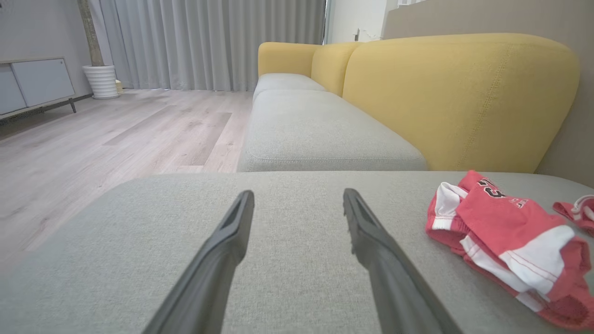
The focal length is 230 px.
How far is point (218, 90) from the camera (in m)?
3.494
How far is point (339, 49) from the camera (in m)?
1.664
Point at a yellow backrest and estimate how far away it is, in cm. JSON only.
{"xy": [471, 93], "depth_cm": 58.5}
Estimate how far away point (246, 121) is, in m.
2.081
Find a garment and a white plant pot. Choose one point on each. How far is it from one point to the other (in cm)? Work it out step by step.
Garment: at (514, 241), depth ≈ 20.4 cm
White plant pot: at (100, 74), depth ≈ 254.9 cm
Difference across the image ≈ 281.5 cm
Depth difference = 254.9 − 20.4 = 234.5 cm
Straight-line distance = √(difference across the image² + depth difference²) = √(281.5² + 234.5²) = 366.4 cm
